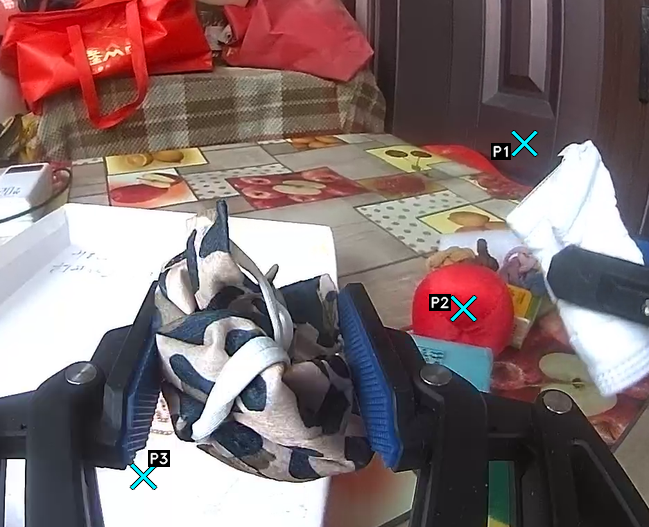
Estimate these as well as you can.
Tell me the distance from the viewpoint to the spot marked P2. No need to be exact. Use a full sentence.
The spot marked P2 sits 25 centimeters from the camera.
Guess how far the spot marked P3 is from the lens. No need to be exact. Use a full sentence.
The distance from the camera to the spot marked P3 comes out to 17 centimeters.
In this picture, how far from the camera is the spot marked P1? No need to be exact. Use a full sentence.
Relative to the camera, the spot marked P1 sits at a depth of 85 centimeters.
